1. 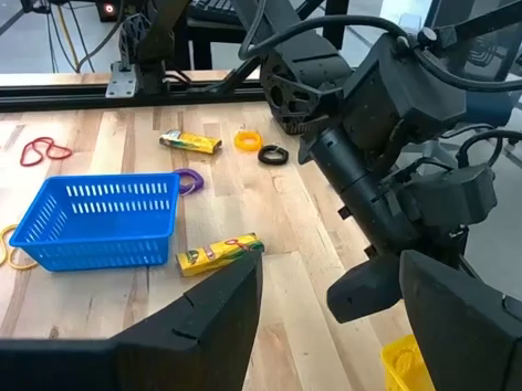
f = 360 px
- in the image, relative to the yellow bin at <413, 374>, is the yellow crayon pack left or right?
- left
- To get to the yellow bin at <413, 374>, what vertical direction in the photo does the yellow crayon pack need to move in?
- down
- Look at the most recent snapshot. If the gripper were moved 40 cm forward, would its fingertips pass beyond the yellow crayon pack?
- yes
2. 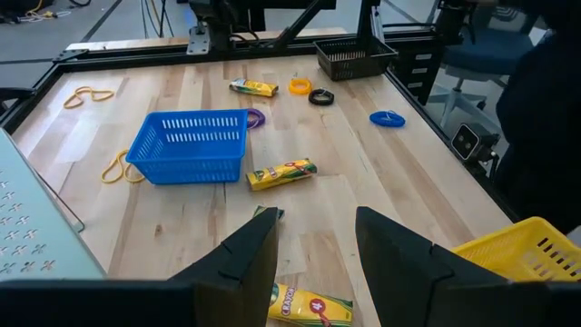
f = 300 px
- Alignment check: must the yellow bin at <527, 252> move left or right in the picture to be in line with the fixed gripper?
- left
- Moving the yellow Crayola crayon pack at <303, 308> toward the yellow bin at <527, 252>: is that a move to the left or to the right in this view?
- right
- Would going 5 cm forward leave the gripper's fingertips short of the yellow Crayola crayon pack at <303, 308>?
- yes
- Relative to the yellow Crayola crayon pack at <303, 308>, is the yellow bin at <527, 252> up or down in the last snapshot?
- up
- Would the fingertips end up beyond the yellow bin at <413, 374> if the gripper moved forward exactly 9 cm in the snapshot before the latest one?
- no
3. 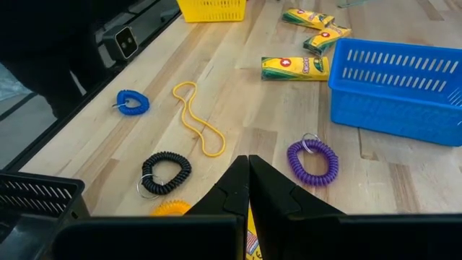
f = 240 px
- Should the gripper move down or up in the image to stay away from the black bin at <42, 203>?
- up
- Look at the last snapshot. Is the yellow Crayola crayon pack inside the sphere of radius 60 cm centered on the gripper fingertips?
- yes
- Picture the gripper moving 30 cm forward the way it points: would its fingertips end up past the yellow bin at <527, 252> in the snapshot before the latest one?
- yes
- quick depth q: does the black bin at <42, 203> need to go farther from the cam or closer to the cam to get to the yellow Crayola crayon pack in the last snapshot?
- farther
